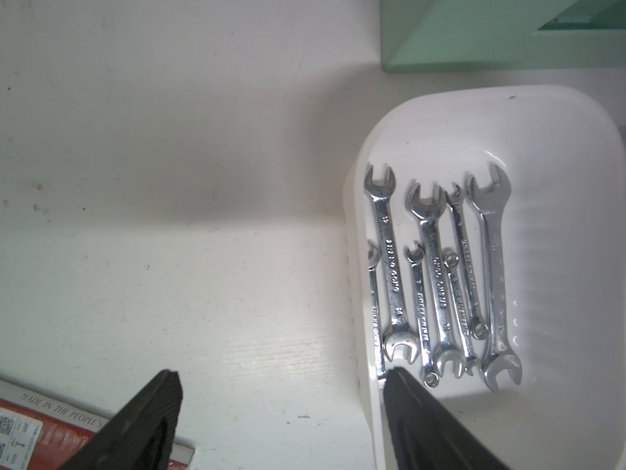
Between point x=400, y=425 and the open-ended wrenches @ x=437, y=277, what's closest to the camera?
Point x=400, y=425 sits closer.
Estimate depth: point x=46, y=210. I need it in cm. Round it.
Looks like 18 centimeters.
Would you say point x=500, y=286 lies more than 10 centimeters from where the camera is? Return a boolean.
True
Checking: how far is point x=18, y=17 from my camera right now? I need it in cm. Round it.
Roughly 17 centimeters from the viewpoint.
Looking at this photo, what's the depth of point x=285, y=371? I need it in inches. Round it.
It's roughly 9 inches from the lens.
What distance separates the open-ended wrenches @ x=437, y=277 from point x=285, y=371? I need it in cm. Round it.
Looks like 14 centimeters.
